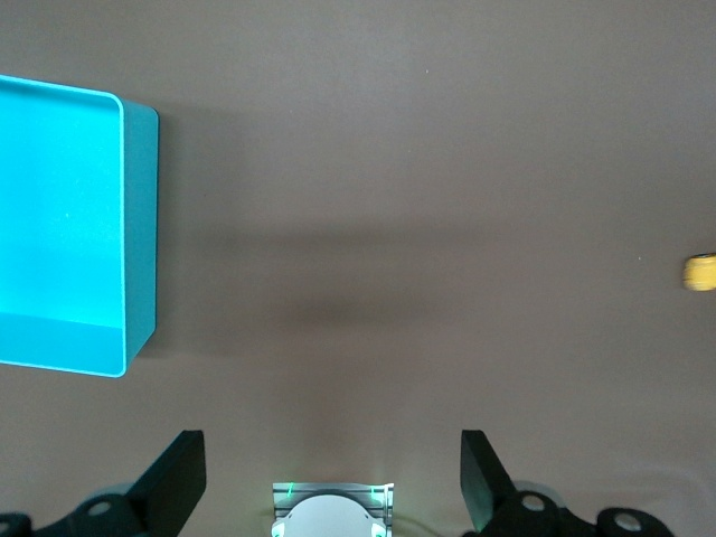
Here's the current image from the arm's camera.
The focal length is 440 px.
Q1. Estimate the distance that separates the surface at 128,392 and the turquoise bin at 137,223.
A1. 29.2 centimetres.

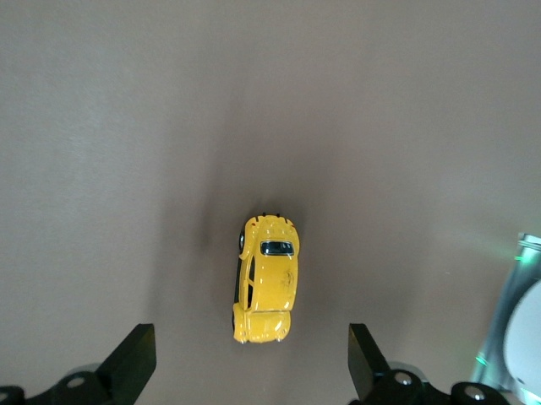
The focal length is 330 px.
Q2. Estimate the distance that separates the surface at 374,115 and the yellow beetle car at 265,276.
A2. 16.8 centimetres.

